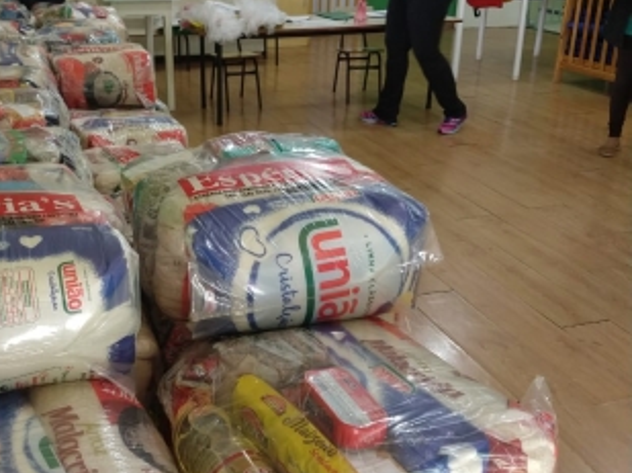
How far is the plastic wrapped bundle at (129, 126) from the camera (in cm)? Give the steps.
Opposite edges: (71, 129), (185, 127)
Physical size ~ 34.4 cm
Apparent size = sqrt((185 - 71)**2 + (129 - 127)**2) = 114 px
Focal length ~ 760 px
Depth = focal length * physical size / apparent size = 760 * 34.4 / 114 = 229.3 cm
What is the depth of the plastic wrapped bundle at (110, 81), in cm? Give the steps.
Opposite edges: (56, 80), (155, 74)
Physical size ~ 33.9 cm
Apparent size = sqrt((155 - 56)**2 + (80 - 74)**2) = 99 px
Depth = focal length * physical size / apparent size = 760 * 33.9 / 99 = 260.2 cm
